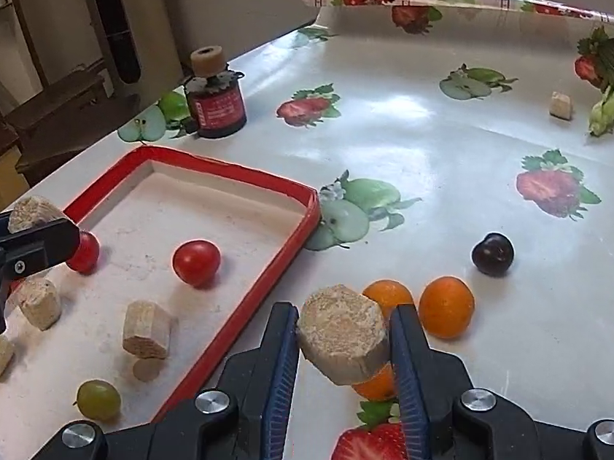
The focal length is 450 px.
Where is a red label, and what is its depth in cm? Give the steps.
Pixel: (217, 111)
Opposite edges: (196, 116), (243, 104)
Apparent size = √((243 − 196)² + (116 − 104)²) = 49 px
Real size ≈ 5.0 cm
Distance from the camera = focal length × real size / apparent size = 450 × 5.0 / 49 = 45.9 cm
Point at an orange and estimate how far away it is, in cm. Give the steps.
Pixel: (448, 302)
Opposite edges: (435, 335), (456, 278)
Apparent size = √((456 − 435)² + (335 − 278)²) = 61 px
Real size ≈ 3.5 cm
Distance from the camera = focal length × real size / apparent size = 450 × 3.5 / 61 = 25.8 cm
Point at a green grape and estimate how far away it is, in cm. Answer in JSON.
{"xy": [100, 401], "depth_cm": 21.6}
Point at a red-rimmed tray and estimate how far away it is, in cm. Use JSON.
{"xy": [160, 197], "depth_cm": 38.4}
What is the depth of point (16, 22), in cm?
148.2
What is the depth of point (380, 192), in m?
0.36
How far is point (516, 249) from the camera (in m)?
0.30
